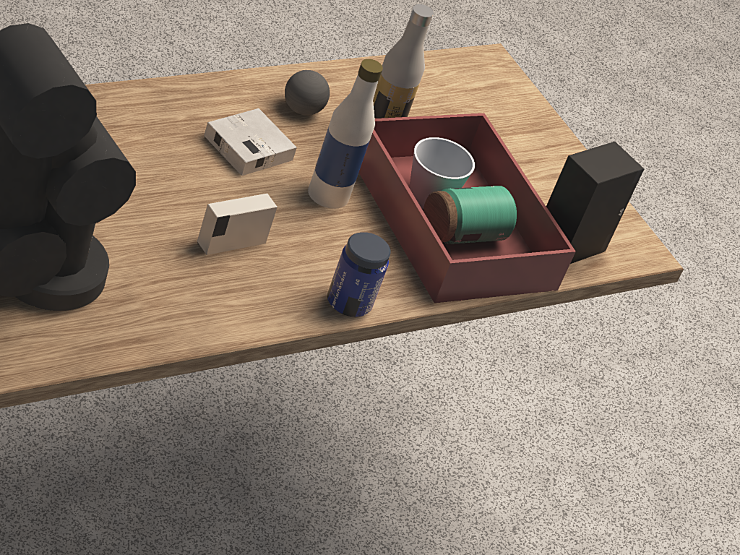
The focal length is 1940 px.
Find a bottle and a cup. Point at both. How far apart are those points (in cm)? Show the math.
Bottle: at (403, 68), depth ~ 275.9 cm
Cup: at (439, 167), depth ~ 279.9 cm
Difference across the image ~ 14.8 cm
Depth difference = 279.9 - 275.9 = 4.0 cm
Distance = sqrt(difference across the image**2 + depth difference**2) = sqrt(14.8**2 + 4.0**2) = 15.3 cm
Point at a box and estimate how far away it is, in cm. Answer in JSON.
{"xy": [250, 142], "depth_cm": 273.8}
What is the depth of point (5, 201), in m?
2.297
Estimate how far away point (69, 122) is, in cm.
220.8
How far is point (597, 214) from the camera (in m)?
2.722
